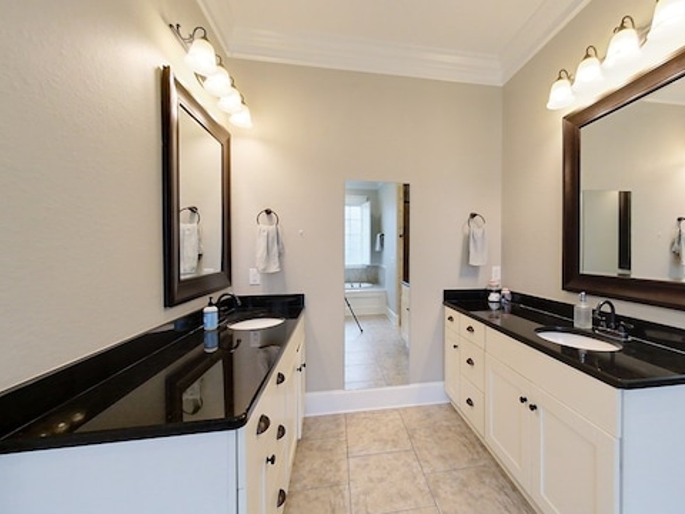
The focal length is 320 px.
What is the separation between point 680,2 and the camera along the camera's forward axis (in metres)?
1.08

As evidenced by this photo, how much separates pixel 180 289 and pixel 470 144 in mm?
2307

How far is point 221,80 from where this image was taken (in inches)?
75.0

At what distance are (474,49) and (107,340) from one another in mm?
2879

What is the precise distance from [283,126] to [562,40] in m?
1.96

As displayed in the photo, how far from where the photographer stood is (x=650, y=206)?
1.32m

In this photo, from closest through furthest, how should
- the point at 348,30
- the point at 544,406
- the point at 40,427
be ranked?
the point at 40,427 < the point at 544,406 < the point at 348,30

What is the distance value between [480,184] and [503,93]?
0.78 metres

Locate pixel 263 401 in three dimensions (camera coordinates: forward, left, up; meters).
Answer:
(1.15, 0.26, -0.49)

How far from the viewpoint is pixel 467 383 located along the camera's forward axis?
2.15 meters

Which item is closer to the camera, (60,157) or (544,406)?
(60,157)

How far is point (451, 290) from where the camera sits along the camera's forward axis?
2.59 meters

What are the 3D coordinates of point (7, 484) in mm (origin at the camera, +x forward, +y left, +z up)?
(880, 768, -533)

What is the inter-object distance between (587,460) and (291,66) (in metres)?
2.88

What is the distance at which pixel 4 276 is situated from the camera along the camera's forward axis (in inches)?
35.1

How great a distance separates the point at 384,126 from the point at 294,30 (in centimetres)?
89

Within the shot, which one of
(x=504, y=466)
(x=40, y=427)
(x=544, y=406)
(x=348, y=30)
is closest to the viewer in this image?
(x=40, y=427)

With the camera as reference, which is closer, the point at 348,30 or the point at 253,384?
the point at 253,384

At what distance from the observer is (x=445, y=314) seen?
2.55m

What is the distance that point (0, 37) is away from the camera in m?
0.89

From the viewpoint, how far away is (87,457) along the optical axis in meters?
0.89

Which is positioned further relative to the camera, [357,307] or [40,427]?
[357,307]

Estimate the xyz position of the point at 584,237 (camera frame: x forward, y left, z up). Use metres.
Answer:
(1.71, -1.42, 0.11)
